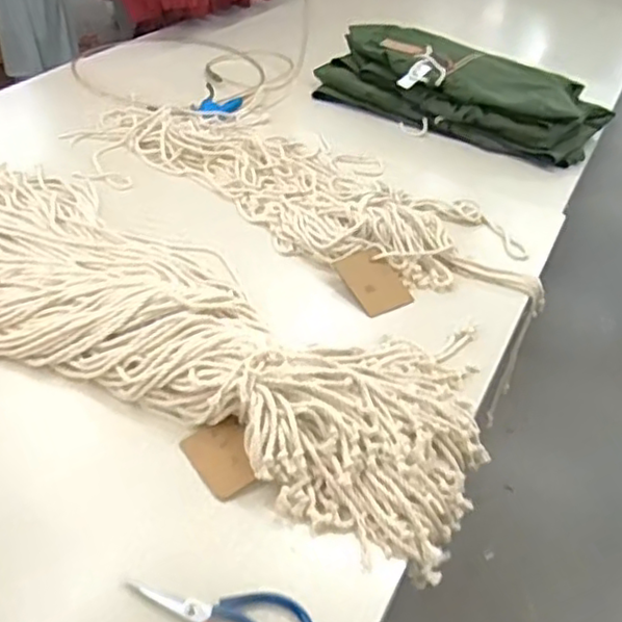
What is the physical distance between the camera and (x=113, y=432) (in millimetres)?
822

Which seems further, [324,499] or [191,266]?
[191,266]

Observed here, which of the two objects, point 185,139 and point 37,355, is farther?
point 185,139

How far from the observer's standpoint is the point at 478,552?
153.9 cm

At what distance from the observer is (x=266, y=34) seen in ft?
6.726

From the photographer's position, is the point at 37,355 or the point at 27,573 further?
the point at 37,355

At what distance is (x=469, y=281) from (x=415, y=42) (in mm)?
777

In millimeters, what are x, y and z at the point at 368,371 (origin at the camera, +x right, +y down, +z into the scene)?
(72, 76, 843)

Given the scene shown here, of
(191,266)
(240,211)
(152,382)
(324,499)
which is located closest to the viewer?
(324,499)

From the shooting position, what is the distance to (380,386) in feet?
2.732

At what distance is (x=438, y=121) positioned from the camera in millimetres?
1510

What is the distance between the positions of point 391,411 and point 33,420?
0.430m

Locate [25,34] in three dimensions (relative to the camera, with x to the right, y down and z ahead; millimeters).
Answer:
(-1051, -1017, 2572)

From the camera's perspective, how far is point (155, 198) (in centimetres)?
123.5

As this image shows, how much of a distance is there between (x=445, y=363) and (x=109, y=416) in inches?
18.00

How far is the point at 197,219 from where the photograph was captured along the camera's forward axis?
119.9 centimetres

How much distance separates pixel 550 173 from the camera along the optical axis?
1435 millimetres

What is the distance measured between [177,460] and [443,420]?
0.324 meters

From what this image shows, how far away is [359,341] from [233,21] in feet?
4.771

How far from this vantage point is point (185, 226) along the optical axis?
119.2cm

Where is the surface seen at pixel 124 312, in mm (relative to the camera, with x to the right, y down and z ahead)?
(-237, 2, 874)

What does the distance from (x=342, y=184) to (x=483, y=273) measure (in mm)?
312

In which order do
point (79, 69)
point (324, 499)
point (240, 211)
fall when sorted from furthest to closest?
1. point (79, 69)
2. point (240, 211)
3. point (324, 499)
